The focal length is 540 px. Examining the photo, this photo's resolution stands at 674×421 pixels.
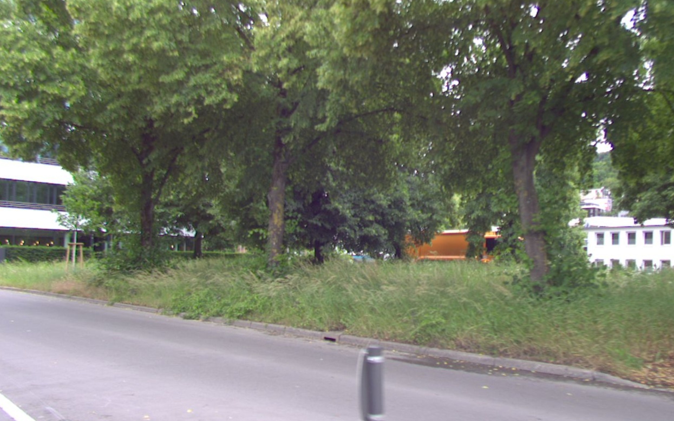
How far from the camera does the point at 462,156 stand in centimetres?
1300

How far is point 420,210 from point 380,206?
427cm

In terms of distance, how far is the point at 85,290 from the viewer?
19650 millimetres

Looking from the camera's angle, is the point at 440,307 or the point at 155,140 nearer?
the point at 440,307

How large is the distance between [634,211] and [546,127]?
17868 millimetres

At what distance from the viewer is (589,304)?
812 cm

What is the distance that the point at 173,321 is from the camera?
14.3 m

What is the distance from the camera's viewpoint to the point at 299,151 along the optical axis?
49.1ft

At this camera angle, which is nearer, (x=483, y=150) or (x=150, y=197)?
(x=483, y=150)

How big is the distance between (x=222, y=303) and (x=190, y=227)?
2168 cm

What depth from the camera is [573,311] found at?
7919 millimetres

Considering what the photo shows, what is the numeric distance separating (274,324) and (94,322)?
5.27 meters

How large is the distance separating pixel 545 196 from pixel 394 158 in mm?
7387

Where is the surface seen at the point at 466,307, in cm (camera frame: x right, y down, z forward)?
(257, 186, 1045)

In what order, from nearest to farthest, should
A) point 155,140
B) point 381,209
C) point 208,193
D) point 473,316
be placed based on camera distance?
point 473,316, point 208,193, point 155,140, point 381,209

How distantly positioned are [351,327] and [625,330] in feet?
17.0

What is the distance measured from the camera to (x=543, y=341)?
7.72 m

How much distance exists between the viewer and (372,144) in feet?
52.8

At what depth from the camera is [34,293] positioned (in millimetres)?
22338

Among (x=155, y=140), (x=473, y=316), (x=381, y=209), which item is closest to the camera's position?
(x=473, y=316)

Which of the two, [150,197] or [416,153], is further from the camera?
[150,197]

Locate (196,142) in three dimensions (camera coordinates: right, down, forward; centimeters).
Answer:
(-452, -213, 1808)

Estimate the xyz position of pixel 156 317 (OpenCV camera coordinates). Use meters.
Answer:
(-5.07, 2.93, 15.40)
